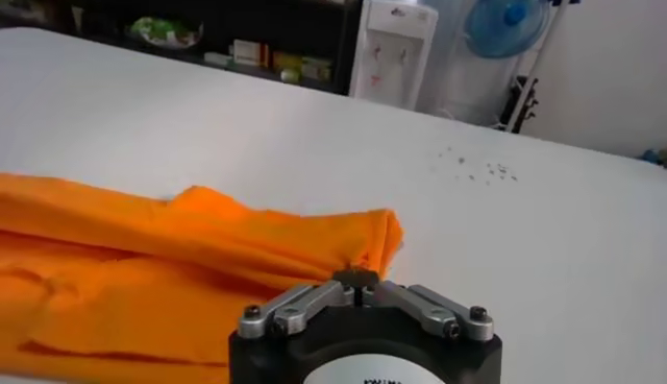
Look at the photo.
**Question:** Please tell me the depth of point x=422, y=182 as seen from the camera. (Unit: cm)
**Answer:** About 40.7 centimetres

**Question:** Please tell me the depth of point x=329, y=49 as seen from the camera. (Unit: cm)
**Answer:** About 178.7 centimetres

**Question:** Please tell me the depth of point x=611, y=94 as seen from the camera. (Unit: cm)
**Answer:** About 166.2 centimetres

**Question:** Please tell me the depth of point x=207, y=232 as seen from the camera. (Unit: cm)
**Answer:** About 27.4 centimetres

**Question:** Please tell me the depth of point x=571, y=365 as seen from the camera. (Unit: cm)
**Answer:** About 23.3 centimetres

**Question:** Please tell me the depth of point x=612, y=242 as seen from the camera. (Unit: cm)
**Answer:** About 36.1 centimetres

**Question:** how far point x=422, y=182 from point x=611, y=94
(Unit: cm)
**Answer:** About 182.9 centimetres

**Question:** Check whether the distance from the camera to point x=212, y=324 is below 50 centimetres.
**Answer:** Yep

